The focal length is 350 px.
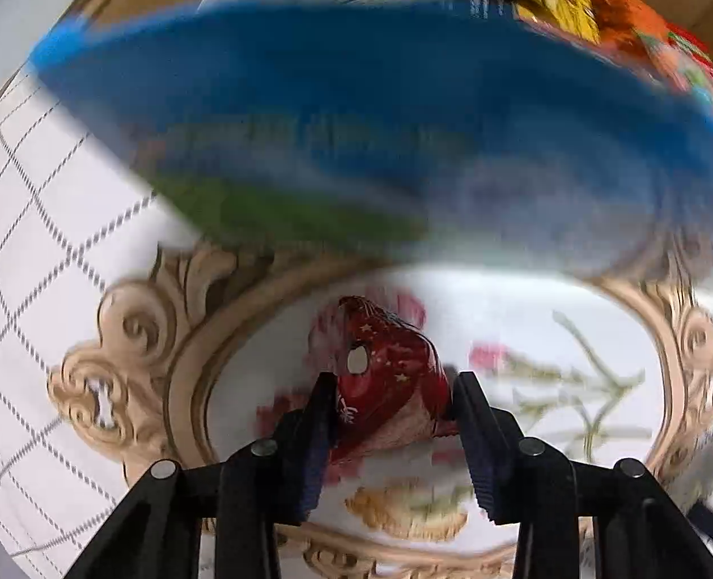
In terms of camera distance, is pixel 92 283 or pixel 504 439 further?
pixel 92 283

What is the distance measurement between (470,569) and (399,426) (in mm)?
98

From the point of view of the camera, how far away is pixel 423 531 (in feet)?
0.375

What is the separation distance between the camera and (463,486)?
0.113 metres

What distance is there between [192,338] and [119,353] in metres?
0.034

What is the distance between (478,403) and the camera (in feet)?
0.302

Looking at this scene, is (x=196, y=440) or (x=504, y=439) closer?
(x=504, y=439)

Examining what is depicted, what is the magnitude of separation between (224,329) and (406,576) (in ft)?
0.441

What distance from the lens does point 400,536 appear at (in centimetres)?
11.5

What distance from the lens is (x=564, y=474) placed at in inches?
2.30

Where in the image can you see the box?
[369, 144]

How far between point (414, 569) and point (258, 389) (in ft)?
0.351

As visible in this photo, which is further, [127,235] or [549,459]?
[127,235]

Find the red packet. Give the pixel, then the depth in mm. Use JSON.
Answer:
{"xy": [386, 381], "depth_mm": 98}

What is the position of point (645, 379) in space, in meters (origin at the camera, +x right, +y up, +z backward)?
(0.128, -0.042, -0.113)

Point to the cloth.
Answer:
[52,222]

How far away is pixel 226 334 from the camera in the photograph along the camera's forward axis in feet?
0.380

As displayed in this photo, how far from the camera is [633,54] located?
116 mm

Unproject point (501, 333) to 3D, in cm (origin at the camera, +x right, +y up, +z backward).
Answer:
(5.1, -1.6, -11.5)

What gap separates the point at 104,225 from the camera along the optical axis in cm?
11.2
